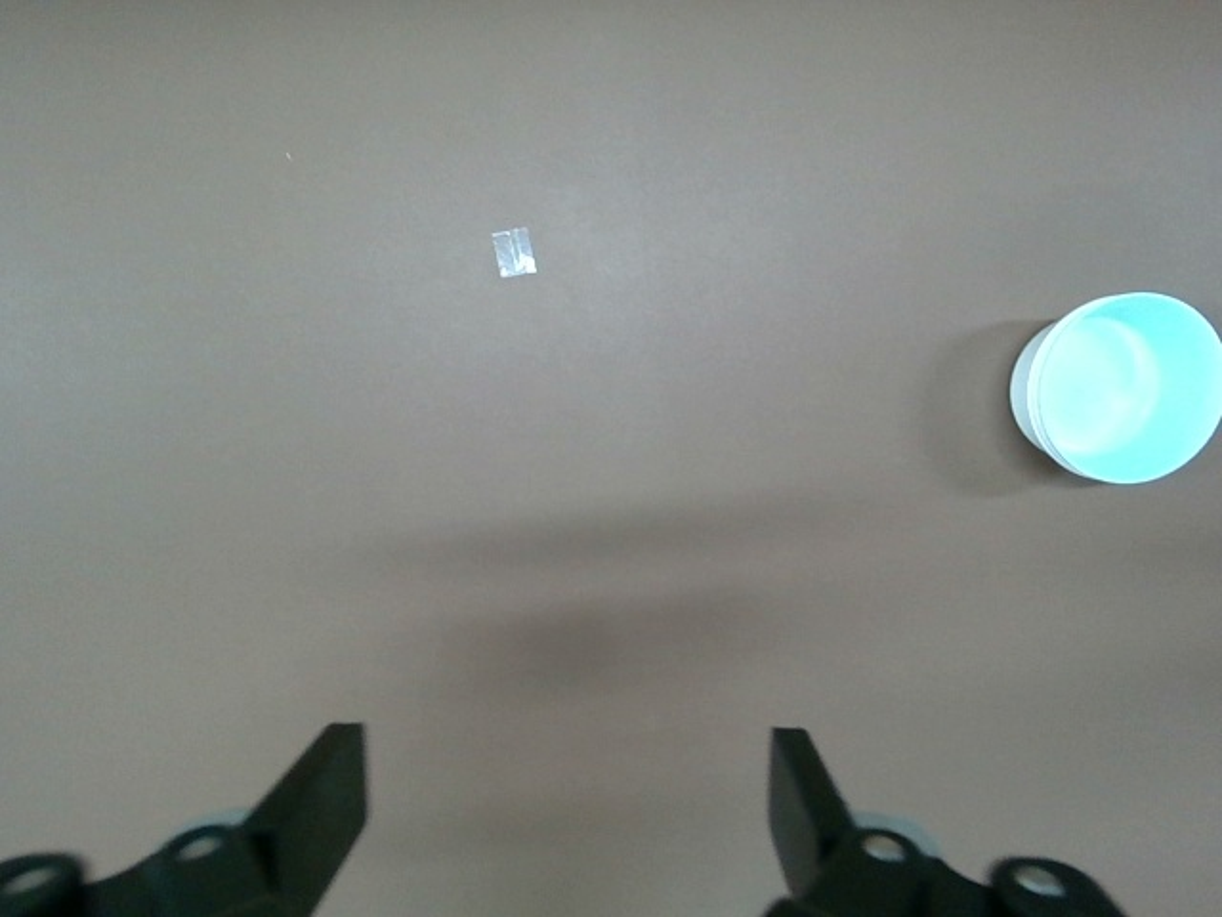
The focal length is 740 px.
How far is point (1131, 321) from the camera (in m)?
0.467
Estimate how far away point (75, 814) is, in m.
0.552
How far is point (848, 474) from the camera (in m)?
0.516
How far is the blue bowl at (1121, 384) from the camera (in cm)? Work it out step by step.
True size ≈ 11.6 cm
Edges: (1115, 297), (1115, 484)
Size in the image = 484 - 297 = 187 px
Distance from the camera = focal length × true size / size in the image = 740 × 11.6 / 187 = 45.9 cm
